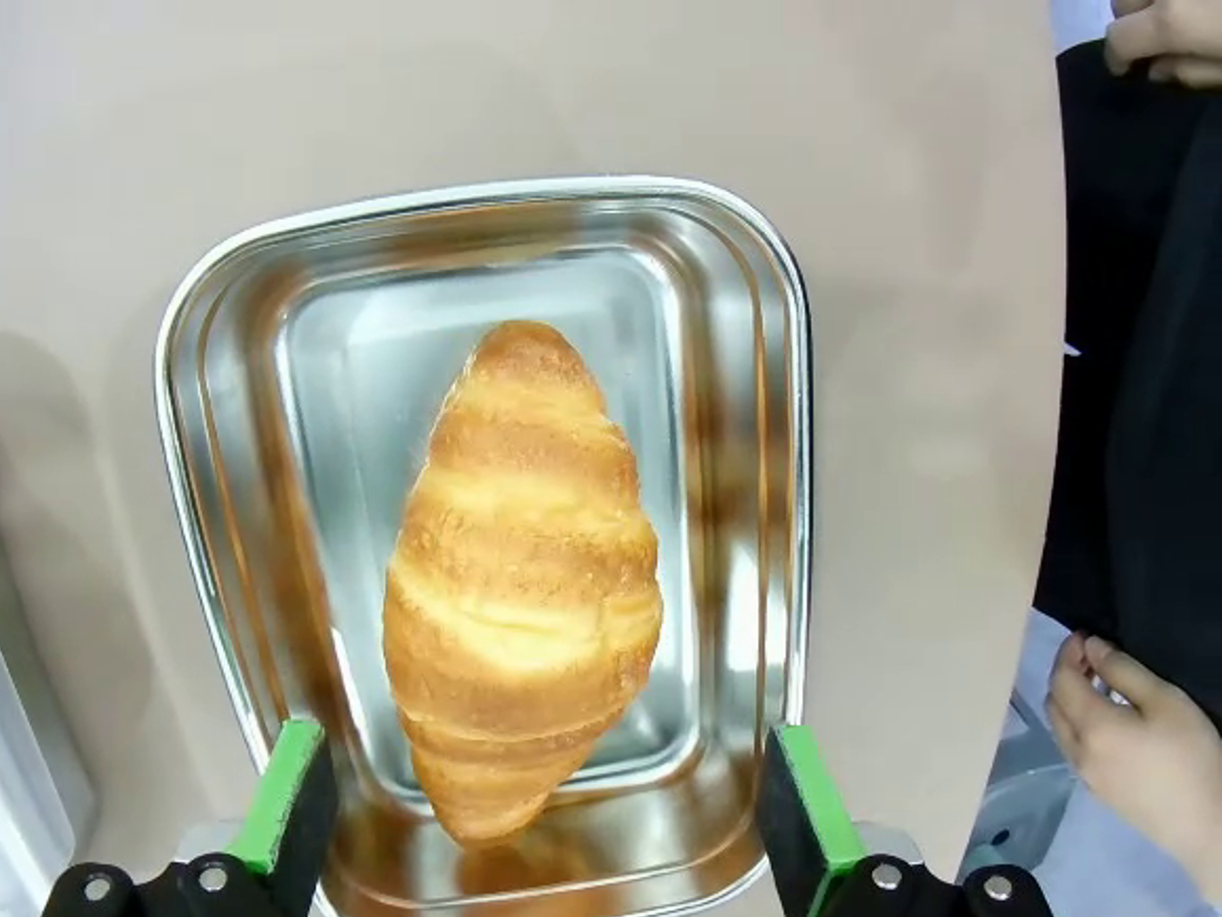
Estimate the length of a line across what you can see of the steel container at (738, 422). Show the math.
Physical span ≈ 12.7 cm
Edge pixels: (199, 595), (809, 531)
Span in pixels = sqrt((809 - 199)^2 + (595 - 531)^2) = 613 px
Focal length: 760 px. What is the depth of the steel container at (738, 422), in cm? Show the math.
Depth = focal length * physical span / span in pixels = 760 * 12.7 / 613 = 15.7 cm
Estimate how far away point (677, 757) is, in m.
0.228
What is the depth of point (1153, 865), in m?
1.733
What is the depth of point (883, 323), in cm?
19.8
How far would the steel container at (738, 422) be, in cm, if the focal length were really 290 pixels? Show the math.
Depth = focal length * physical span / span in pixels = 290 * 12.7 / 613 = 6.0 cm
